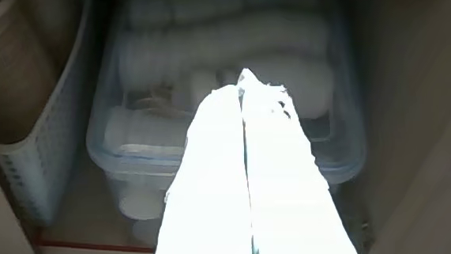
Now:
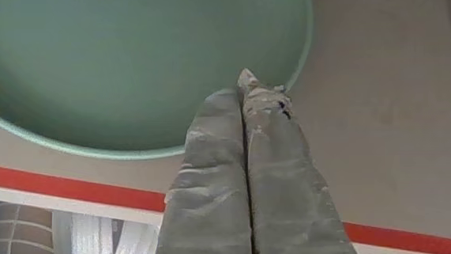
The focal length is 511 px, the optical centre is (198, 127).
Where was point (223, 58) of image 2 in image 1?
out of view
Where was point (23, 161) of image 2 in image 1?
out of view
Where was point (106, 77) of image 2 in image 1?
out of view
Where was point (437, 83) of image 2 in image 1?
out of view
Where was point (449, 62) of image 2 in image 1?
out of view
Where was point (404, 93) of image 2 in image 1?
out of view
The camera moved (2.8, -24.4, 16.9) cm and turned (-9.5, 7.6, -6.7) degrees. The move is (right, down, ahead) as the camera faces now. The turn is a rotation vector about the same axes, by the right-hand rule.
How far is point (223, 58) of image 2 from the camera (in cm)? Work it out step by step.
Same point in image 1: out of view, so can't triangulate
Estimated depth ≈ 28.0 cm
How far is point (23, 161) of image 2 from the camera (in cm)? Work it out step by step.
Same point in image 1: out of view, so can't triangulate
Estimated depth ≈ 23.2 cm
